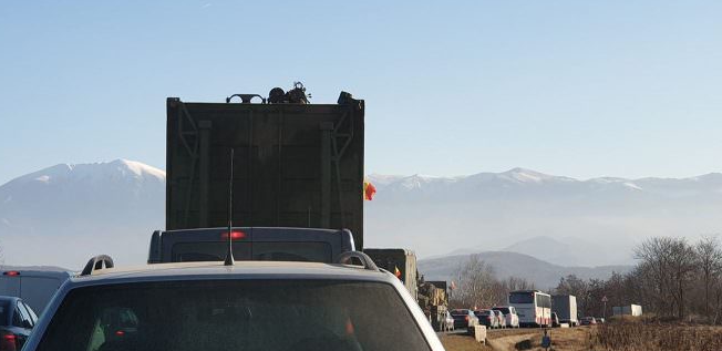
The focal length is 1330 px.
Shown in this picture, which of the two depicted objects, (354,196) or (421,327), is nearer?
(421,327)

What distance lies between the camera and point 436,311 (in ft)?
222

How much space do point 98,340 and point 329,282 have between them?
1.58m

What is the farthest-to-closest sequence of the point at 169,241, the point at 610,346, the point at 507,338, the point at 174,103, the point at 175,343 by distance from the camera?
the point at 507,338, the point at 610,346, the point at 174,103, the point at 169,241, the point at 175,343

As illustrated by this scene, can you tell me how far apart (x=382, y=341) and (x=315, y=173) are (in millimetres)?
12028

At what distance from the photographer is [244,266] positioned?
5.02 meters

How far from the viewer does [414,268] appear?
27.2m

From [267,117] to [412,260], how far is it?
399 inches

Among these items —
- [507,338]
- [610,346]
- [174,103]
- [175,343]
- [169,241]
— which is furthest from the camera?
[507,338]

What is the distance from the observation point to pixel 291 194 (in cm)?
1668

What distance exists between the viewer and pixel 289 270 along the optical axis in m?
4.82

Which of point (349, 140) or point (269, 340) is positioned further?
point (349, 140)

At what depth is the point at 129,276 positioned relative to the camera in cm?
472

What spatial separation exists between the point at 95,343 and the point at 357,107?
11.2 meters

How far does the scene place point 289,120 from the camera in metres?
16.9

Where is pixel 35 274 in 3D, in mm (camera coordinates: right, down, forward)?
(-6087, 1846, 24539)

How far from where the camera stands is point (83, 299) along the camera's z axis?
4.61 metres

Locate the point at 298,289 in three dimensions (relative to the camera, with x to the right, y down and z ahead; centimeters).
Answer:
(-22, 40, 464)

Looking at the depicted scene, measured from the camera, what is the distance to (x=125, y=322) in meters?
6.56

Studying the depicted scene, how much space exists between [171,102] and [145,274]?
1192 centimetres

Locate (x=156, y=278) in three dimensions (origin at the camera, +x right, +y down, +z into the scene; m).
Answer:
(-0.72, 0.36, 4.65)

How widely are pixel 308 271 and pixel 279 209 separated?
38.7 ft

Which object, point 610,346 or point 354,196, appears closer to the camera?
point 354,196
